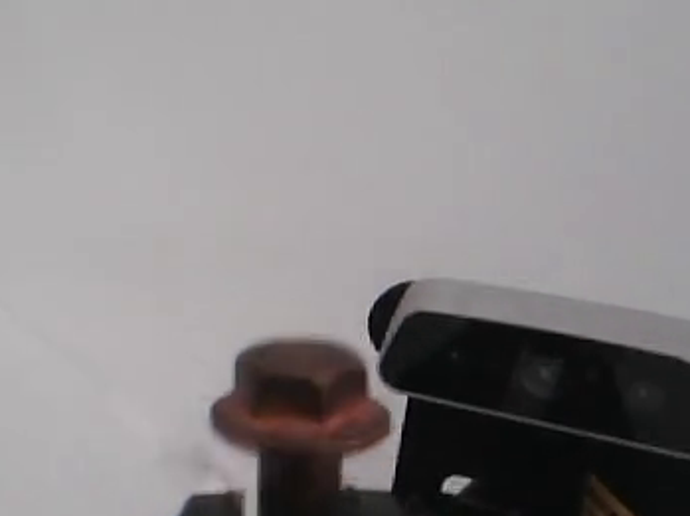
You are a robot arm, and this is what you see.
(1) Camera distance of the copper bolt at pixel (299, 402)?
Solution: 10.9 centimetres
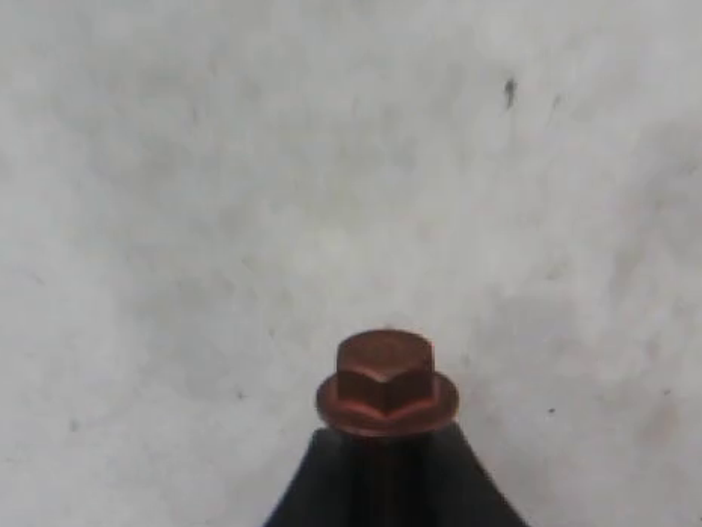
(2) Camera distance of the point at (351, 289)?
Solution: 19.0 centimetres
